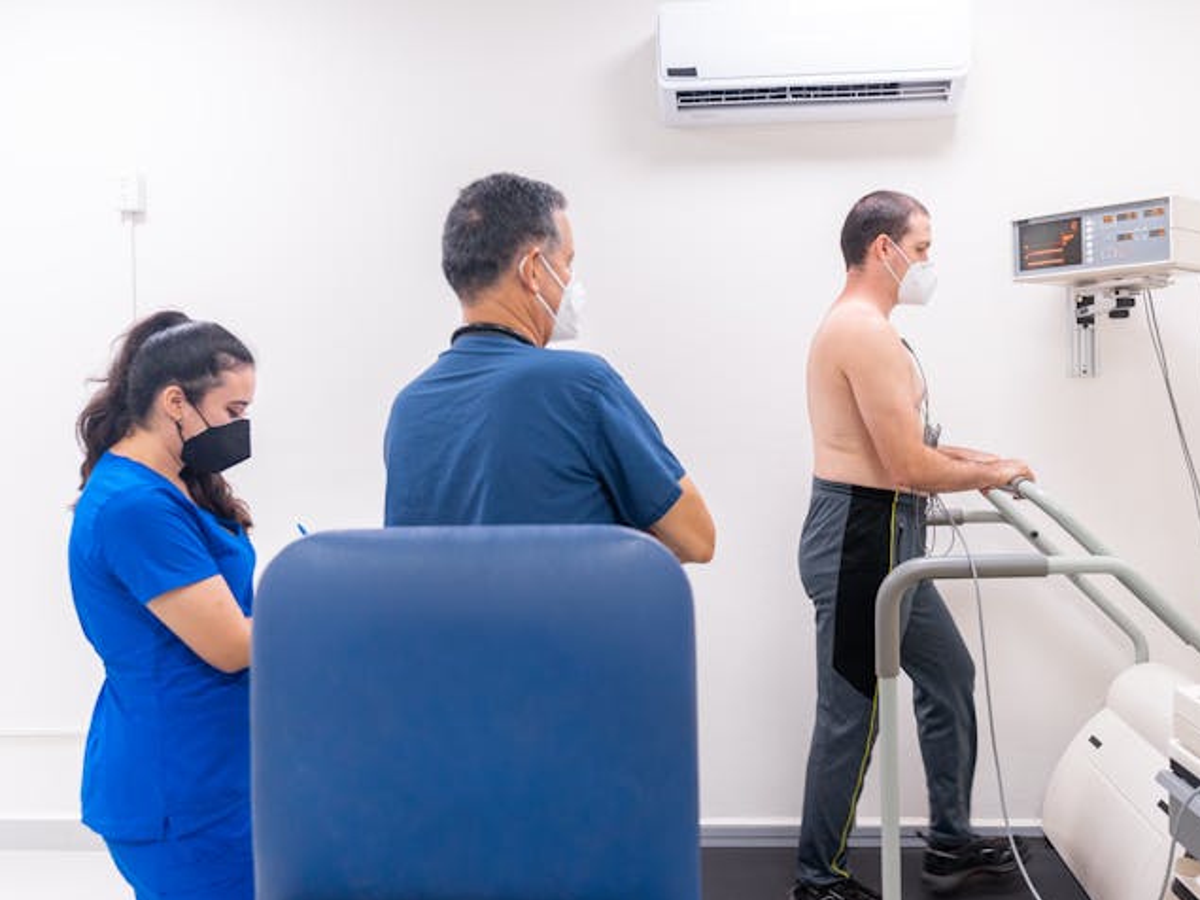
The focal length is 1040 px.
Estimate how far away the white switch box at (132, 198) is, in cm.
297.1
